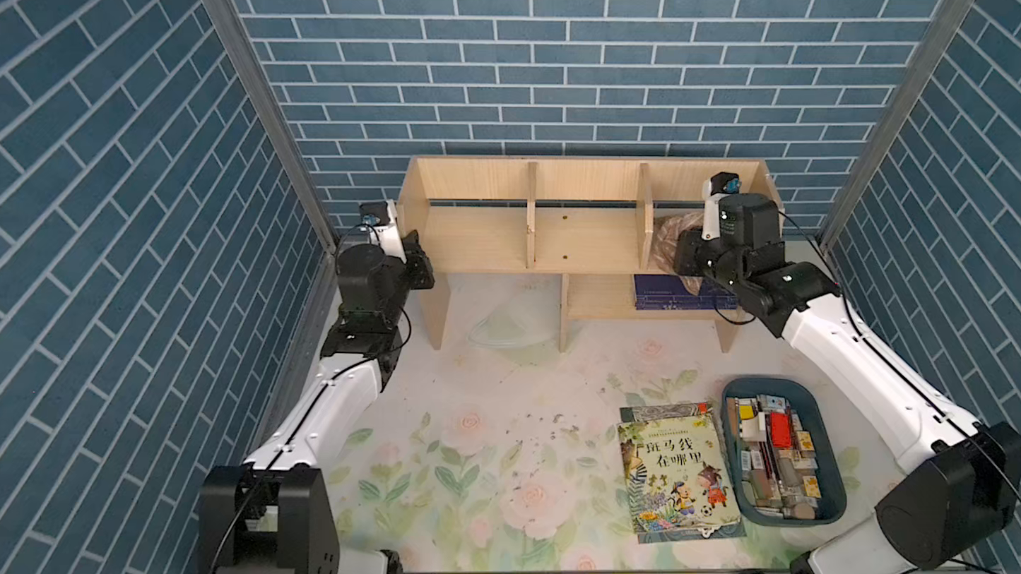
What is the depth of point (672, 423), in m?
0.924
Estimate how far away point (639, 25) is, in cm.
88.6
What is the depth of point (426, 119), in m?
1.027
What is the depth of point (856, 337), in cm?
51.8
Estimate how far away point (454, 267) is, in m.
0.849
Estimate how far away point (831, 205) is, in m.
1.205
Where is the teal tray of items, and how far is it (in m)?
(786, 468), 0.861 m
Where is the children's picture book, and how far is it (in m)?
(680, 483), 0.860 m
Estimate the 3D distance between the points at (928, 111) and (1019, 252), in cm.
32.7
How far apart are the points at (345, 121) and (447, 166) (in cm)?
31.3
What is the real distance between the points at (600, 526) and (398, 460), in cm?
35.8
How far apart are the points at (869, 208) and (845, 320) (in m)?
0.729
